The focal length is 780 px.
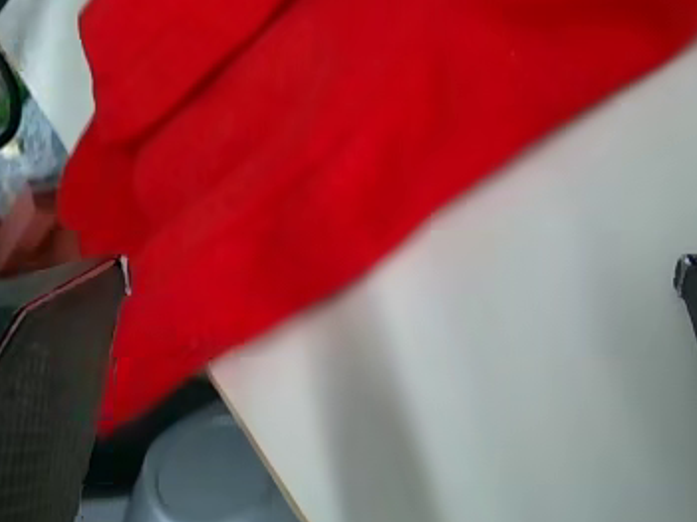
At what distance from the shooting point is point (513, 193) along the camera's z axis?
0.125m

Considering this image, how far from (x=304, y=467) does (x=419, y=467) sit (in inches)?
1.11

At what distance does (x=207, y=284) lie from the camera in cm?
15.5

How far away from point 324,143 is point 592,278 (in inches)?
2.09

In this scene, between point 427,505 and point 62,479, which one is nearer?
point 62,479

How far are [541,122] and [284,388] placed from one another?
74 millimetres

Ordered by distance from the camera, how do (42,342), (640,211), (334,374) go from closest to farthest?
(42,342)
(640,211)
(334,374)

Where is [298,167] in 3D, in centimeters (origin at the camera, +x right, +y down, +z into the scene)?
(-0.9, -1.7, 14.3)

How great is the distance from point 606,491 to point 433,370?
0.036 m

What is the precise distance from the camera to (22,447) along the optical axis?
7.2 cm

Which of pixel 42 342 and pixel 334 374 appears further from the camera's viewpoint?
pixel 334 374

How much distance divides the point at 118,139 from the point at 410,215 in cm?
10.1

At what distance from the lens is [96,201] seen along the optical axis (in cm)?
21.3

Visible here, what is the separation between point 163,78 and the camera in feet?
0.600

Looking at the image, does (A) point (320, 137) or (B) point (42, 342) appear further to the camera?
(A) point (320, 137)

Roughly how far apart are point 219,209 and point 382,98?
43 mm

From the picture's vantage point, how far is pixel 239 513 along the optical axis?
0.337 m

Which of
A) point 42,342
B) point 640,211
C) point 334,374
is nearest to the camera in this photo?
point 42,342

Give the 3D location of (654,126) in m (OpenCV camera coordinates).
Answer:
(0.043, -0.019, 0.107)

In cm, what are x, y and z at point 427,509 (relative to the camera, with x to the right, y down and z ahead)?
(1.3, 4.0, 13.0)

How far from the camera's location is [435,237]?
13.2cm

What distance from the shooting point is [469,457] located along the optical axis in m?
0.125

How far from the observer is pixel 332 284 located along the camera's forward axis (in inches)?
5.58
